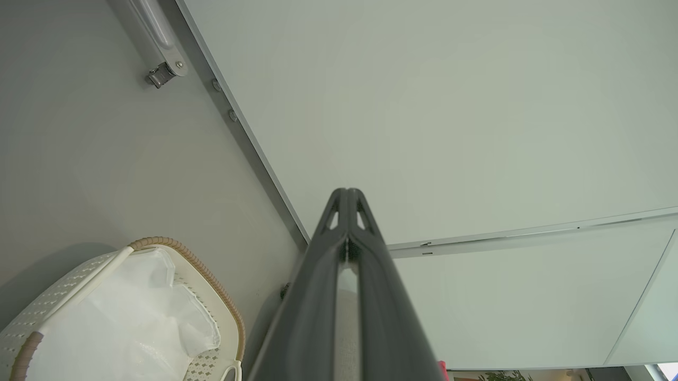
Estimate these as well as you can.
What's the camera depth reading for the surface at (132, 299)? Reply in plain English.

The camera sees the surface at (132, 299) at a depth of 396 mm.

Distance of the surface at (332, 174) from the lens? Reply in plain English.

The distance from the camera to the surface at (332, 174) is 821 mm.

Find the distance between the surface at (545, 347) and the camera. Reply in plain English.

From where the picture was taken, the surface at (545, 347) is about 1231 mm away.

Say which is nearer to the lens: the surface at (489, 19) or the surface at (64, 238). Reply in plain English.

Of the surface at (489, 19) and the surface at (64, 238), the camera is closer to the surface at (64, 238).

